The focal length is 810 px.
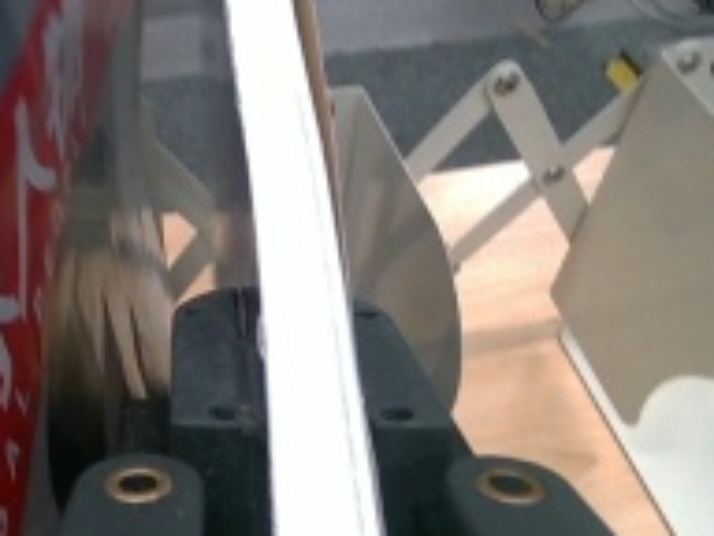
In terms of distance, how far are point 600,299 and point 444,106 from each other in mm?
1239

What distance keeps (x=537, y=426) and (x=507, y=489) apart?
31.8 cm

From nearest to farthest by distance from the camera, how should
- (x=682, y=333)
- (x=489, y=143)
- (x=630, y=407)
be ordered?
(x=682, y=333), (x=630, y=407), (x=489, y=143)

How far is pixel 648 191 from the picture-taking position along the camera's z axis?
12.87 inches

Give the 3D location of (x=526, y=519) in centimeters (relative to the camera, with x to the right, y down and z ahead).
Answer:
(1.3, 2.1, 6.9)

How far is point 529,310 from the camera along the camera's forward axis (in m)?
0.427

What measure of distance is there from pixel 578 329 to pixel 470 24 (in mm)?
1466

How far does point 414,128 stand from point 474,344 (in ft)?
3.757

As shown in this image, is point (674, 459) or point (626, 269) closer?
point (626, 269)

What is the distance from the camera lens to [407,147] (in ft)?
4.856

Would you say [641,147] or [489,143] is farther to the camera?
[489,143]

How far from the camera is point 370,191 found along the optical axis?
0.282 metres

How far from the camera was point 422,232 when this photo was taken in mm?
251

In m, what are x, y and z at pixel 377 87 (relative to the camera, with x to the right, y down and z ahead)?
(0.030, -0.339, 1.583)

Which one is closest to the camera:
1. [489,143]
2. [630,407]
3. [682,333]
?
[682,333]

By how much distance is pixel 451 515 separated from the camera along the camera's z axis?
0.071 metres

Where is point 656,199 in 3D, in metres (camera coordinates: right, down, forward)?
(0.106, -0.024, 0.323)

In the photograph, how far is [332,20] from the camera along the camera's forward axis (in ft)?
5.626

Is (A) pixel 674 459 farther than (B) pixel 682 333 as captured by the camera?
Yes

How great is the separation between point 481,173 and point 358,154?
22.0 cm

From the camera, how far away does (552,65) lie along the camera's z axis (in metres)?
1.685

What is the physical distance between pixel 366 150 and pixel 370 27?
4.924 feet

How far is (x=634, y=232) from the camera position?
339 mm
